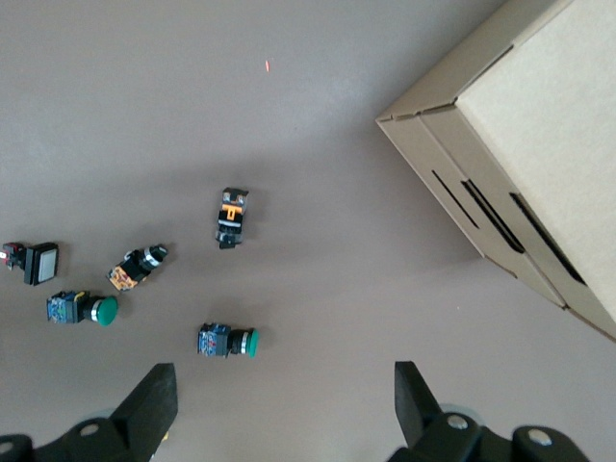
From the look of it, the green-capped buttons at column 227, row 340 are 20 inches from the camera.
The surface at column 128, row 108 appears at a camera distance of 18 inches.
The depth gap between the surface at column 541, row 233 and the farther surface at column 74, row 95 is 7 inches.
